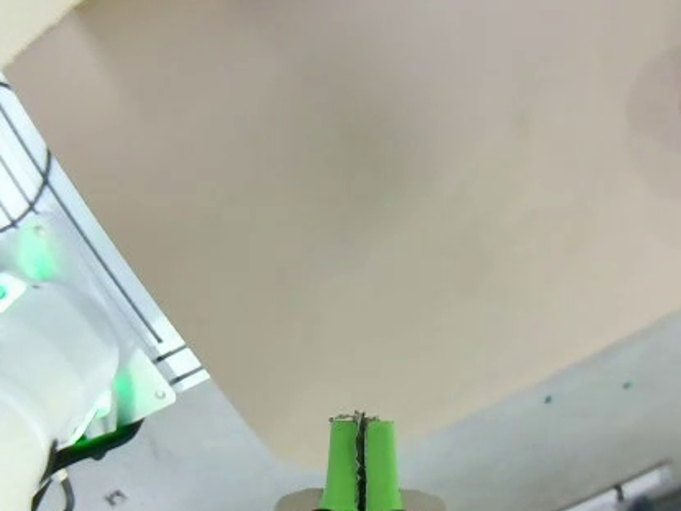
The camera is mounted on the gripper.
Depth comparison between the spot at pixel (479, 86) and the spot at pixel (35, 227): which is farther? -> the spot at pixel (35, 227)
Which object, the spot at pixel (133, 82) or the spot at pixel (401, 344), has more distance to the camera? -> the spot at pixel (401, 344)
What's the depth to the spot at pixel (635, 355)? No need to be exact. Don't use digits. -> one thousand four hundred seventy-five millimetres
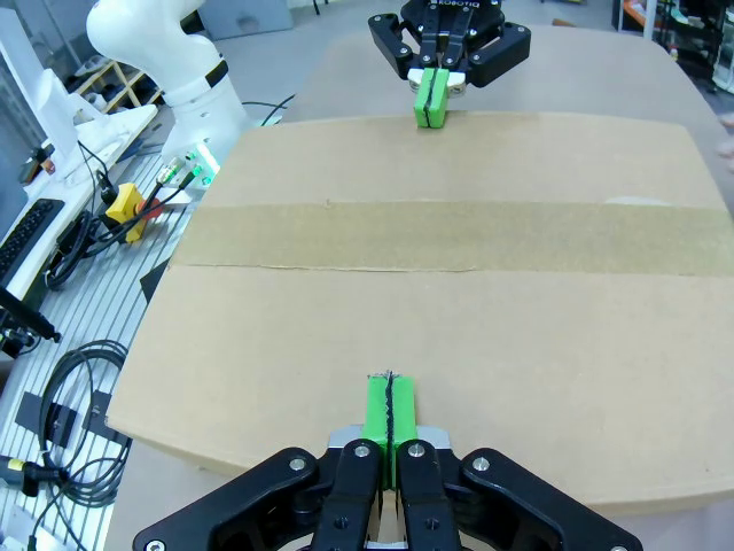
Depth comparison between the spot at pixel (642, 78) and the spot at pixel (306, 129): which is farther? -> the spot at pixel (642, 78)
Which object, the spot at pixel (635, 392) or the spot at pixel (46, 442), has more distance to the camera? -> the spot at pixel (46, 442)
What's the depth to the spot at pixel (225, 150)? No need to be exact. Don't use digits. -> six hundred forty-five millimetres
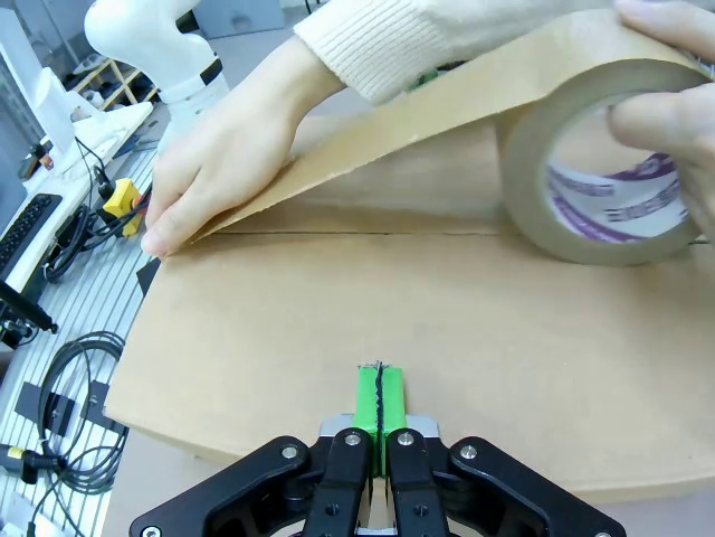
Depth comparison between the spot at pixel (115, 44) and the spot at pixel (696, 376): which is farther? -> the spot at pixel (115, 44)
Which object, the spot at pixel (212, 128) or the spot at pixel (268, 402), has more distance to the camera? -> the spot at pixel (212, 128)
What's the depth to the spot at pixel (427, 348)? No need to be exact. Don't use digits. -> one hundred sixty-eight millimetres
